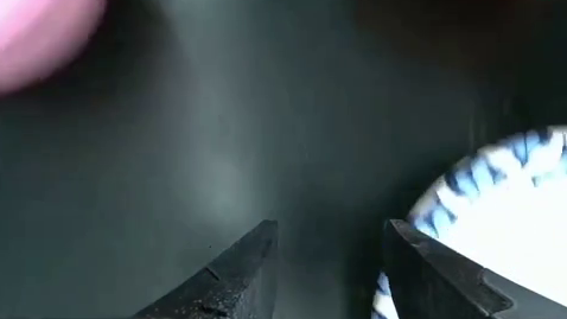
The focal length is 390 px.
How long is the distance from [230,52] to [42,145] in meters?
0.114

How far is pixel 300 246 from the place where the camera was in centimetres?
20.1

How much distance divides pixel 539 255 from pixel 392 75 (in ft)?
0.393

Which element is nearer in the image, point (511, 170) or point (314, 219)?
point (511, 170)

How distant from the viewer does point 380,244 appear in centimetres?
19.8

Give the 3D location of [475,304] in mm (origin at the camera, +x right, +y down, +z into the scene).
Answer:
(32, 24, 61)

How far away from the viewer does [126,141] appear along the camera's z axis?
21.5cm

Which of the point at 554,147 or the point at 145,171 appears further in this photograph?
the point at 145,171

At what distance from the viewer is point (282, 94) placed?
0.710 feet

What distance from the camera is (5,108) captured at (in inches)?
8.70

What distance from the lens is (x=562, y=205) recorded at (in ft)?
0.568

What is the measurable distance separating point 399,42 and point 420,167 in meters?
0.073

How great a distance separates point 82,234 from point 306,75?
147 mm

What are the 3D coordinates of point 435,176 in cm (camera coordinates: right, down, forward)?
(8.2, 0.9, 20.4)

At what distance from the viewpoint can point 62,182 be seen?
21.2 centimetres

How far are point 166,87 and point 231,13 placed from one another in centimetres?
5.6

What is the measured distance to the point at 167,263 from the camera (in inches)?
7.96

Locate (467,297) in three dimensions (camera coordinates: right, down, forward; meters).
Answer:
(0.032, 0.024, 0.064)

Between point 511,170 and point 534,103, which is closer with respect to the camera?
point 511,170

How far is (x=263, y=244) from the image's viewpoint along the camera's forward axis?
0.285 feet

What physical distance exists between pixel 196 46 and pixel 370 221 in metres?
0.136
